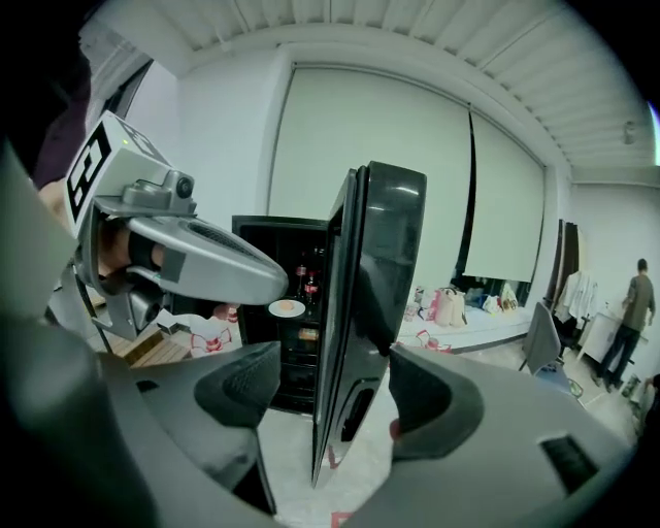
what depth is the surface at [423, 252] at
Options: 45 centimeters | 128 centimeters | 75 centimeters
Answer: 128 centimeters
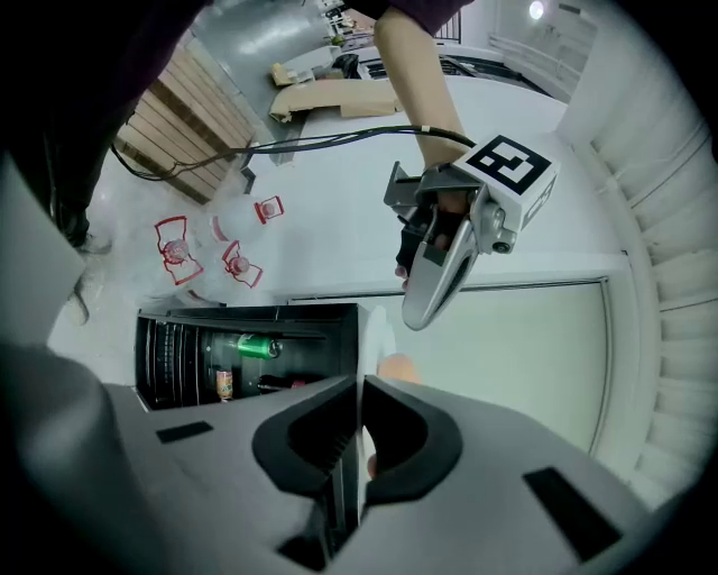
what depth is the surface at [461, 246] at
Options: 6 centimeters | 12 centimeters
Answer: 12 centimeters
